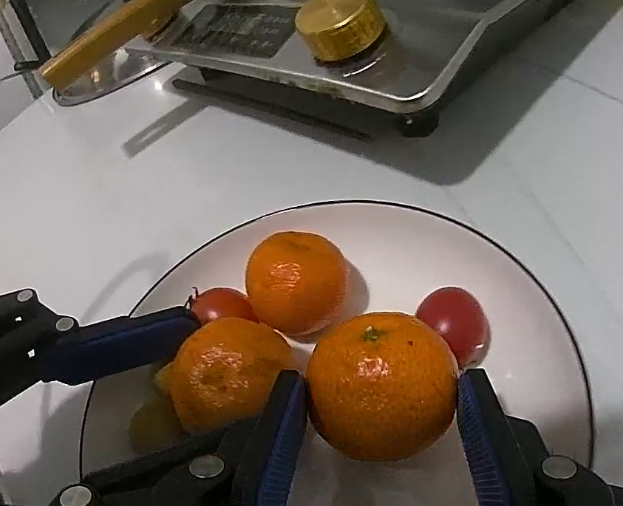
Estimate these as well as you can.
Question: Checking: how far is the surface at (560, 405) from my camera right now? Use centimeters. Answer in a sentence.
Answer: The surface at (560, 405) appears at a camera distance of 11.3 centimeters.

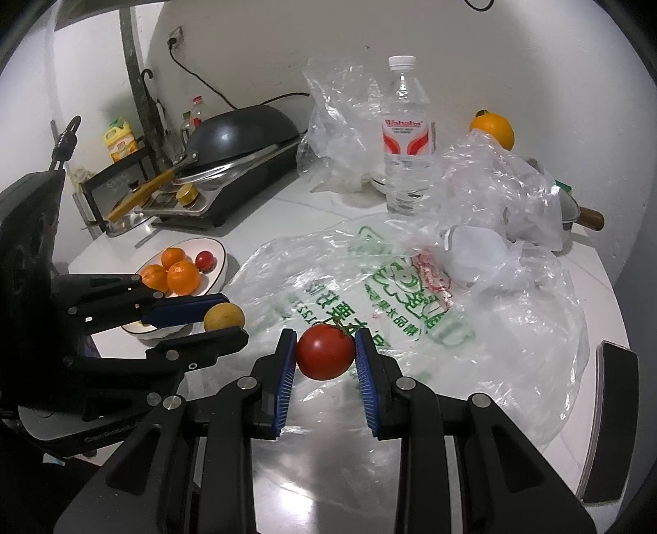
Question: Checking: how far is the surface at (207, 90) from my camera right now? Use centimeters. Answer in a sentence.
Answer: The surface at (207, 90) appears at a camera distance of 67.4 centimeters.

